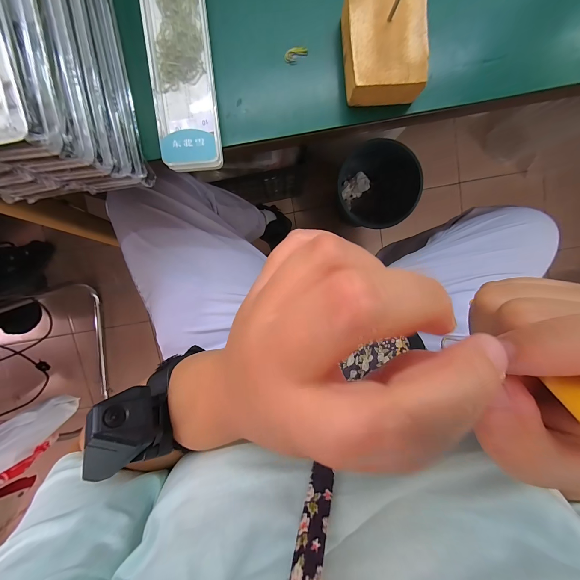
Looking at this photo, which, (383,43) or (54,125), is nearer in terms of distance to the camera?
(54,125)

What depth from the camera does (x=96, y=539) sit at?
0.494ft

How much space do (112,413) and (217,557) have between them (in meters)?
0.09

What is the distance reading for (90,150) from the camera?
0.643 ft

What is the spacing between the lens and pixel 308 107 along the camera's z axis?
0.863ft

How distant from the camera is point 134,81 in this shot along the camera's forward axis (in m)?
0.26

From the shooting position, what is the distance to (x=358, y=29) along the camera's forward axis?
0.725 feet

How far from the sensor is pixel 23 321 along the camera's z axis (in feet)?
3.31

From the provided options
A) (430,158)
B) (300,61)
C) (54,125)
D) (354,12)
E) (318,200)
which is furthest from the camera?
(430,158)

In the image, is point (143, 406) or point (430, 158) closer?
point (143, 406)

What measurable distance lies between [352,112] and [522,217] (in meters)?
0.34

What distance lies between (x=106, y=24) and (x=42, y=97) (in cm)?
13.4

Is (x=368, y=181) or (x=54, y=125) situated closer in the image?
(x=54, y=125)

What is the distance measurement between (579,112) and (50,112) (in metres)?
1.26

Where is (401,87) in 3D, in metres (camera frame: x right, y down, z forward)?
(0.102, -0.185, 0.231)

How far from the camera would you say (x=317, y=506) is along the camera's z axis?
0.421 ft

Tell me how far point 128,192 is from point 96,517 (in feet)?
1.21

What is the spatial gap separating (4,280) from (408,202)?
1293 millimetres

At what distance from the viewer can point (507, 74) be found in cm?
71.3

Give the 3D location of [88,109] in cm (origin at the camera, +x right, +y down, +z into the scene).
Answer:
(-15.9, -14.3, 20.0)

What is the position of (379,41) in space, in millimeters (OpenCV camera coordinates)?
(78, -218, 222)

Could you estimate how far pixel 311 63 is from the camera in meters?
0.26

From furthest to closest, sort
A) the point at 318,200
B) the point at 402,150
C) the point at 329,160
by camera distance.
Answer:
the point at 318,200 > the point at 329,160 > the point at 402,150
